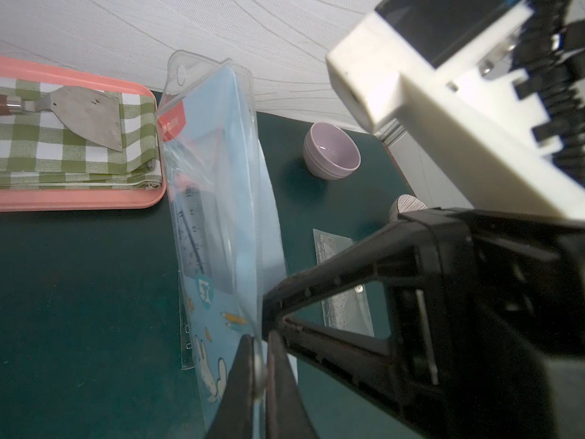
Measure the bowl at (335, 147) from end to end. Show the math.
True span ≈ 10.9 cm
Opposite edges: (310, 129), (347, 175)
Apparent span = √((347 − 310)² + (175 − 129)²) = 59 px
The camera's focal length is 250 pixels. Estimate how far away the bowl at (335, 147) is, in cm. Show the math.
Depth = focal length × true span / apparent span = 250 × 10.9 / 59 = 46.2 cm
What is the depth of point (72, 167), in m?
0.296
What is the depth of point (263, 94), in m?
0.504
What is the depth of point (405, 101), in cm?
7.5
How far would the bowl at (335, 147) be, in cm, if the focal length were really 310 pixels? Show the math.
Depth = focal length × true span / apparent span = 310 × 10.9 / 59 = 57.3 cm
